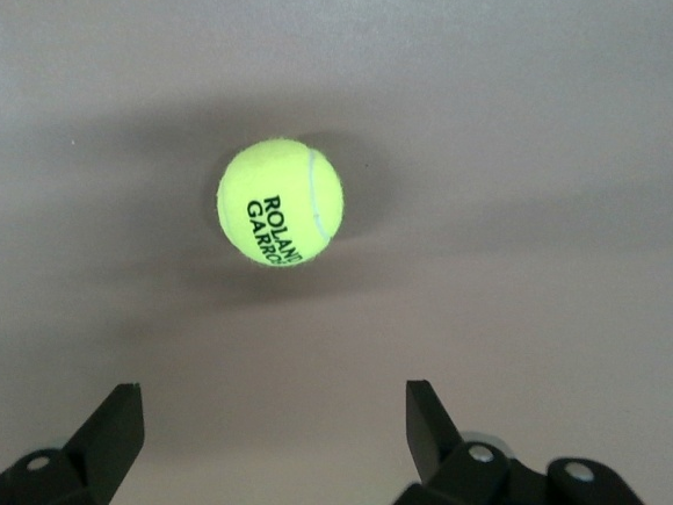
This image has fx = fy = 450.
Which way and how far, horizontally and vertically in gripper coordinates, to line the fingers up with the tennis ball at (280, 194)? left 0.1 centimeters and up 6.9 centimeters
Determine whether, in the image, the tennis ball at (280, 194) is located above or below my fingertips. above
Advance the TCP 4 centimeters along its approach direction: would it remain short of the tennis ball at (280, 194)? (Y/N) Y
